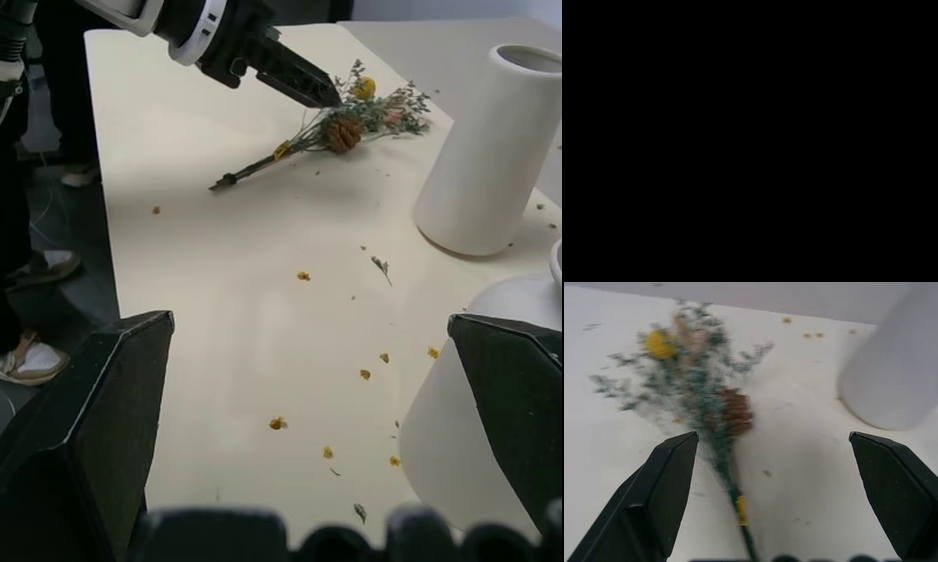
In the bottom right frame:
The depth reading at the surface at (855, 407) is 0.214 m.
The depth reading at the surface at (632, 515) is 0.059 m.
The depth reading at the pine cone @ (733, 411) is 0.194 m.
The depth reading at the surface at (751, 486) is 0.169 m.
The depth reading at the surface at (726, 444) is 0.181 m.
